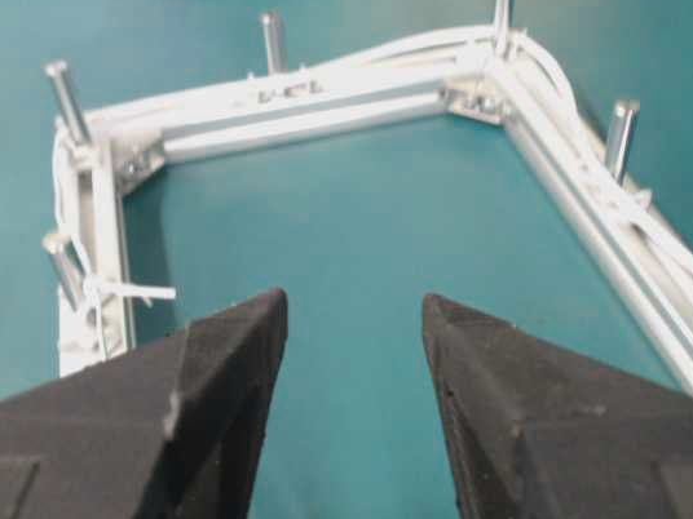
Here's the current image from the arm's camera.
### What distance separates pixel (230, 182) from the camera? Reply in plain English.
50.8 centimeters, roughly.

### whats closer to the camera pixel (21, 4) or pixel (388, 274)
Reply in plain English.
pixel (388, 274)

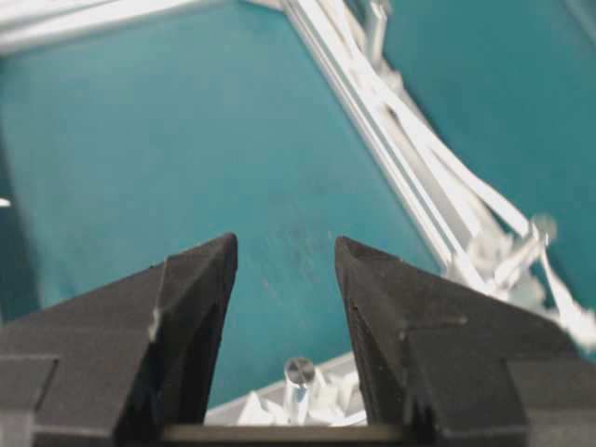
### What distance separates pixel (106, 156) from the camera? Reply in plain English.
39.2 centimeters, roughly.

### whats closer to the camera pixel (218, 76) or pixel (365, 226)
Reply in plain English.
pixel (365, 226)

